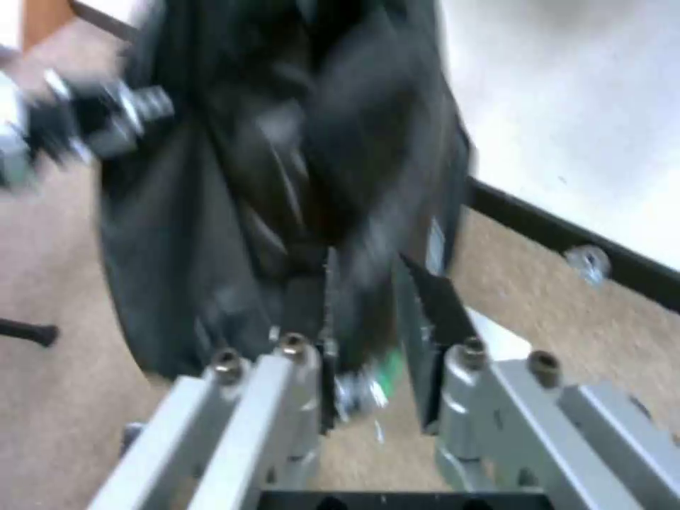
depth reading for the spot at pixel (x=61, y=385) (inches) = 26
the spot at pixel (x=60, y=31) camera depth (inches) = 50
the spot at pixel (x=109, y=377) distance to camera (inches) = 25
distance from camera to the spot at pixel (x=65, y=185) (inches) = 35
the spot at pixel (x=40, y=282) to the spot at pixel (x=96, y=282) dist (inches) = 6
